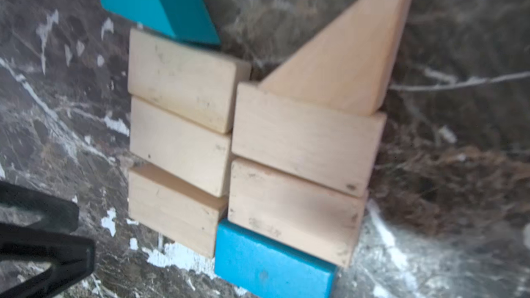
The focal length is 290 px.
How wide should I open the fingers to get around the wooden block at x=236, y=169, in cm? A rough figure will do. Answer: Just about 3 cm.
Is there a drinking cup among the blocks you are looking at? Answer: No, there isn't.
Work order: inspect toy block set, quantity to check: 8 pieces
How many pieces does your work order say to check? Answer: 8 pieces
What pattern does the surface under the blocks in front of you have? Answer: It is dark and marbled, with pale streaks and whitish patches.
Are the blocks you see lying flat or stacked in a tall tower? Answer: Lying flat
